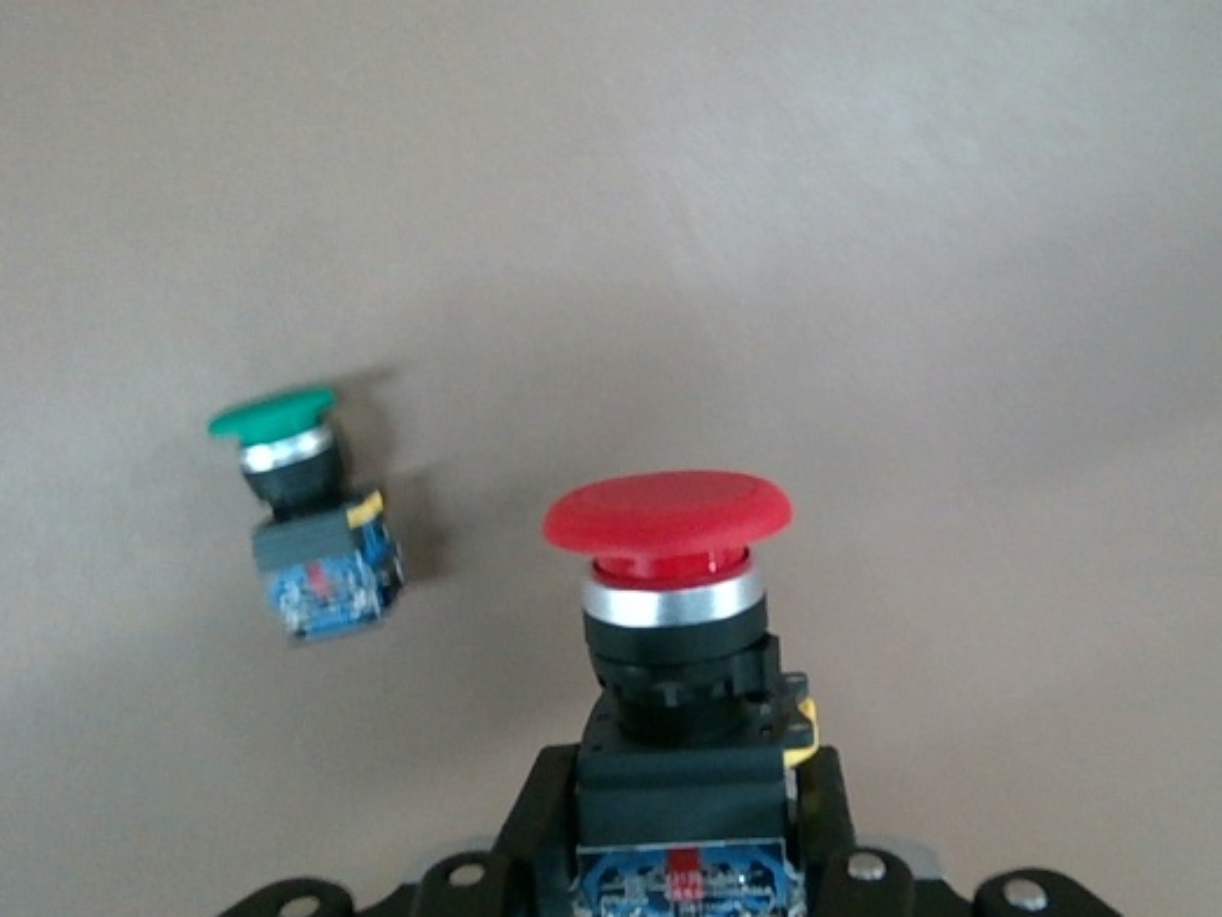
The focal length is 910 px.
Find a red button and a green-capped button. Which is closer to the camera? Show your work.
Red button: at (661, 530), depth ≈ 13.4 cm
Green-capped button: at (271, 418), depth ≈ 27.7 cm
Compare the depths: 13.4 < 27.7
Answer: red button
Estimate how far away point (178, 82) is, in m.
0.28
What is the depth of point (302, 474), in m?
0.28
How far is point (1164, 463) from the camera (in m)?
0.33
